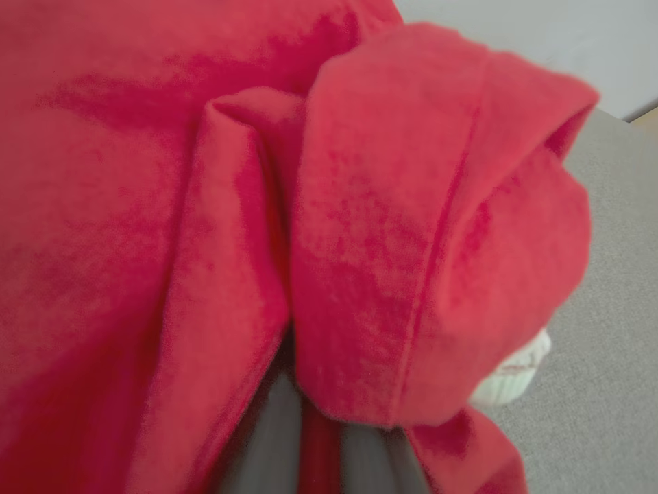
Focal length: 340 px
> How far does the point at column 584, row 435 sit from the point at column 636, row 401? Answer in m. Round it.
0.06
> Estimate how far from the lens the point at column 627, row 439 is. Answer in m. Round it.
0.16
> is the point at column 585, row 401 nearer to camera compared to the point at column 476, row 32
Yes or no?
yes
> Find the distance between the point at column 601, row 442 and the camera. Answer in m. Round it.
0.15
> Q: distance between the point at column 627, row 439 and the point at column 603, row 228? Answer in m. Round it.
0.14
